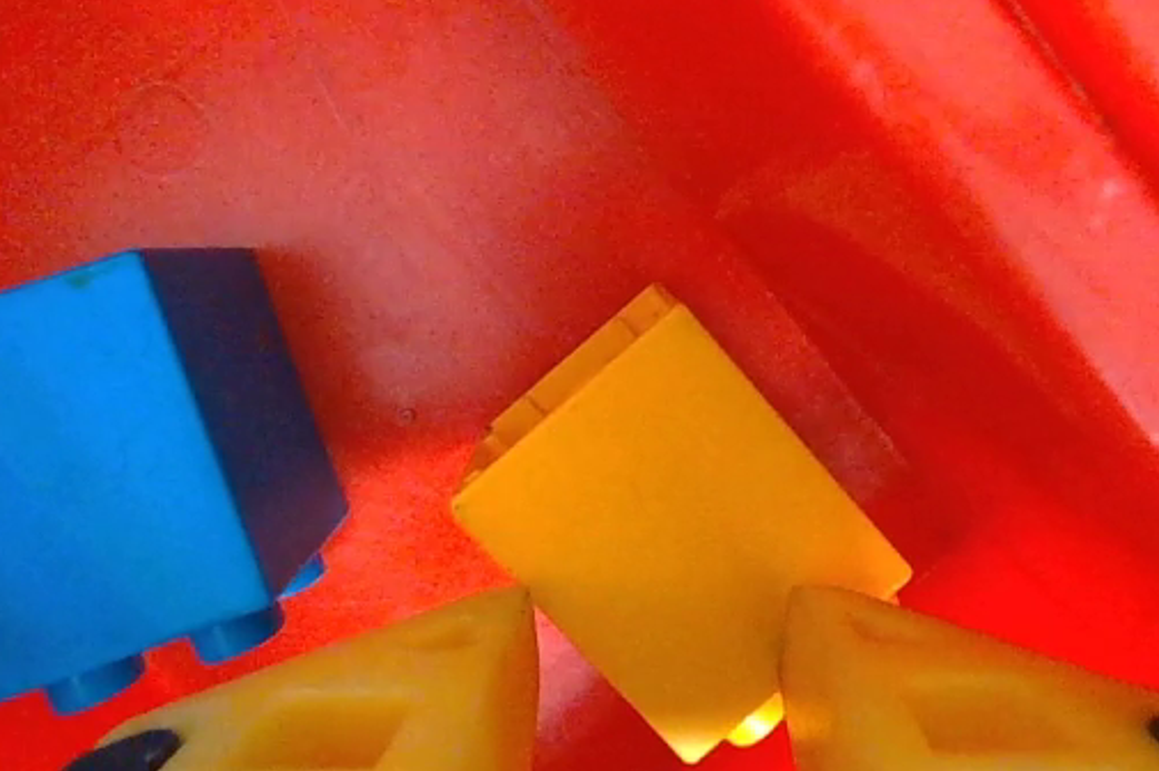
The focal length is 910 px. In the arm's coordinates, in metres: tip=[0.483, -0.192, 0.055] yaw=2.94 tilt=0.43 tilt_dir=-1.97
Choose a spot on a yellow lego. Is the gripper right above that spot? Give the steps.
Yellow lego: at (680, 540)
Spot straight below the gripper: (661, 632)
Gap right in the picture ≈ 0.002 m
Gap up in the picture ≈ 0.011 m
Picture right, in the arm's axes = (cos(yaw), sin(yaw)) = (cos(2.94), sin(2.94)) = (-0.980, 0.200)
Picture up, in the arm's axes = (-sin(yaw), cos(yaw)) = (-0.200, -0.980)
Move = gap right × picture right + gap up × picture up = 0.002 × (-0.980, 0.200) + 0.011 × (-0.200, -0.980) = (-0.004, -0.010) m
New position = tip + move = (0.483, -0.192) + (-0.004, -0.010) = (0.479, -0.202) m
Length of the move = √((-0.004)² + (-0.010)²) = 0.011 m
Lined up (within 0.02 m)? 0.011 < 0.02, so yes
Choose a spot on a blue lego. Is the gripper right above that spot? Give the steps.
Blue lego: at (106, 460)
Spot straight below the gripper: (661, 632)
Gap right in the picture ≈ -0.054 m
Gap up in the picture ≈ 0.020 m
Picture right, in the arm's axes = (cos(yaw), sin(yaw)) = (cos(2.94), sin(2.94)) = (-0.980, 0.200)
Picture up, in the arm's axes = (-sin(yaw), cos(yaw)) = (-0.200, -0.980)
Move = gap right × picture right + gap up × picture up = -0.054 × (-0.980, 0.200) + 0.020 × (-0.200, -0.980) = (0.049, -0.030) m
New position = tip + move = (0.483, -0.192) + (0.049, -0.030) = (0.532, -0.222) m
Length of the move = √(0.049² + (-0.030)²) = 0.057 m
Lined up (within 0.02 m)? 0.057 ≥ 0.02, so no
